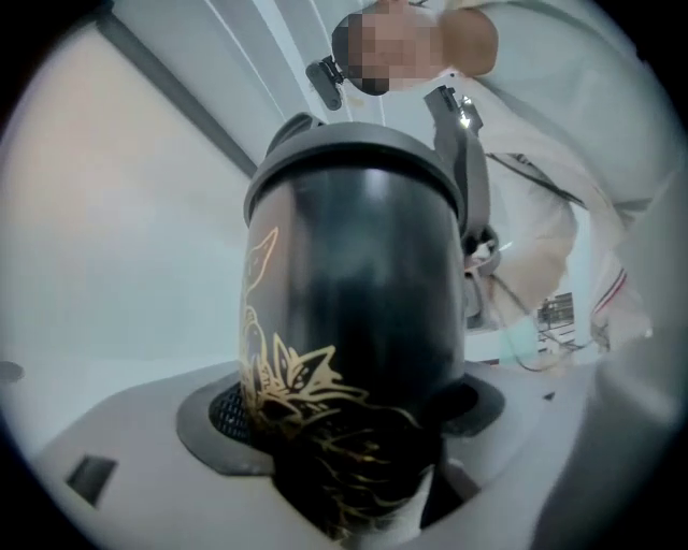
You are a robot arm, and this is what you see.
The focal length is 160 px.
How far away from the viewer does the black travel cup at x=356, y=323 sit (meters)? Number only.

0.067

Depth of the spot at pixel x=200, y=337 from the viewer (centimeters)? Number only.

57.5

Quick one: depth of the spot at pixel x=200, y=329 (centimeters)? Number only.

58.5

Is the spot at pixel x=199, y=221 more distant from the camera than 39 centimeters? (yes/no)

Yes.

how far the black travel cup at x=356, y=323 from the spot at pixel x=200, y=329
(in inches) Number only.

35.1

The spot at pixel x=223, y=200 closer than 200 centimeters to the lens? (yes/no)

Yes.

